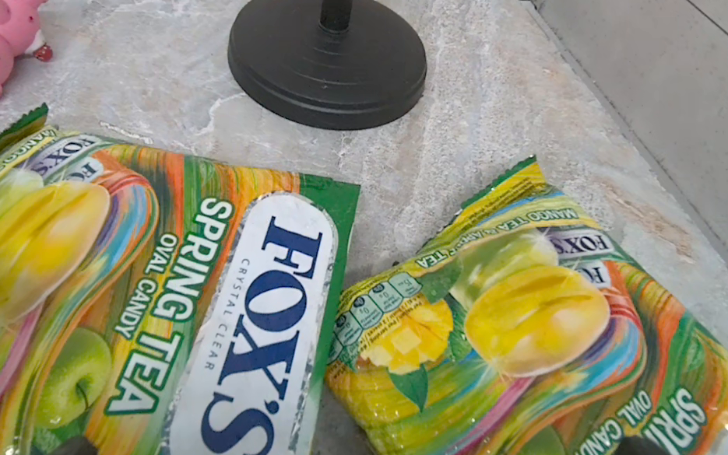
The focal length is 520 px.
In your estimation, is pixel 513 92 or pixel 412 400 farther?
pixel 513 92

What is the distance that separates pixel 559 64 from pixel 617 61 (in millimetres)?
69

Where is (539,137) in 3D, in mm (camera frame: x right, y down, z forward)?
(100, -48, 297)

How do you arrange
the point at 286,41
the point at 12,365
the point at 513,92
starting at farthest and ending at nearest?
the point at 513,92 → the point at 286,41 → the point at 12,365

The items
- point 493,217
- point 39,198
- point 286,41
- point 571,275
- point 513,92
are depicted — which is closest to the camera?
point 39,198

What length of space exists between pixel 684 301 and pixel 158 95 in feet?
0.878

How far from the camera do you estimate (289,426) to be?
153mm

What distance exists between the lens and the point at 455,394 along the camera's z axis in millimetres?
164

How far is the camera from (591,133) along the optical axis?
308mm

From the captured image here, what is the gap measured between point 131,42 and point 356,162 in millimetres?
144

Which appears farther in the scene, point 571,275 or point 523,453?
point 571,275

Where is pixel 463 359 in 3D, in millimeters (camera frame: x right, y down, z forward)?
(31, 38, 169)

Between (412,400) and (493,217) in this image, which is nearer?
(412,400)

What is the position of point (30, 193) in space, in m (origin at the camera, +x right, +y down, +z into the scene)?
(-0.112, -0.011, 0.173)

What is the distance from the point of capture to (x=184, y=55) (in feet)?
0.918

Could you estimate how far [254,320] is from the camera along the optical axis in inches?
6.64

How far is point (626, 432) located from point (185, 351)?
134 millimetres

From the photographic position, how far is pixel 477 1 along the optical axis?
0.382 m

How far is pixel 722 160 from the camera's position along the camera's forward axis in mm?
321

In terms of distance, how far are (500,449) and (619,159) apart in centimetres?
20.0

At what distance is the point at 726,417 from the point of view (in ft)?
0.589

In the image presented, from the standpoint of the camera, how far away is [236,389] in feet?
0.509
